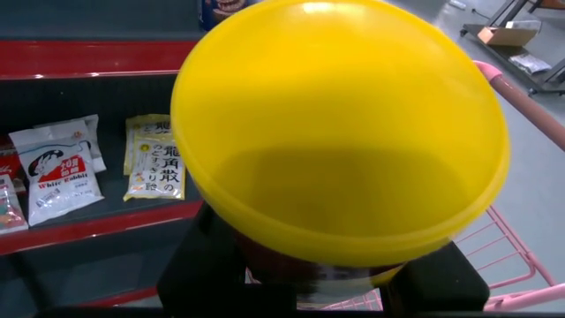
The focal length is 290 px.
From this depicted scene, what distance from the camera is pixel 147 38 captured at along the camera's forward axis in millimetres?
347

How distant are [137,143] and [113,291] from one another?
1.636 ft

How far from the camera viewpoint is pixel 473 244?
139.4 cm

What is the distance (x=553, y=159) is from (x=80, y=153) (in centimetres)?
262.7

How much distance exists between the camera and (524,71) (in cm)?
236.6

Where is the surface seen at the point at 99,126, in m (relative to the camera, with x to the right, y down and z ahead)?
(-0.471, -0.091, 0.754)

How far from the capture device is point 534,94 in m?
2.33

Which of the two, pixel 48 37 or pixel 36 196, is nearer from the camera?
pixel 48 37

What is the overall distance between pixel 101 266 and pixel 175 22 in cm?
85.8

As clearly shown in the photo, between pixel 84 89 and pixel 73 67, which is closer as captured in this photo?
pixel 73 67

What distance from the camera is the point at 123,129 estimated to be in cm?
76.6

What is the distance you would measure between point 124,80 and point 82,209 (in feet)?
1.04

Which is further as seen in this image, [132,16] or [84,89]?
[84,89]

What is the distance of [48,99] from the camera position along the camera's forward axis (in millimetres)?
690

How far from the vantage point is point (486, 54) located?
8.498ft

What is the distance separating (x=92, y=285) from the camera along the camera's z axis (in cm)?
88.6

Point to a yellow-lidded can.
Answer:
[340,132]

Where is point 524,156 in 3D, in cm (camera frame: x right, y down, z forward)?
(161.8, -3.2, 189.2)
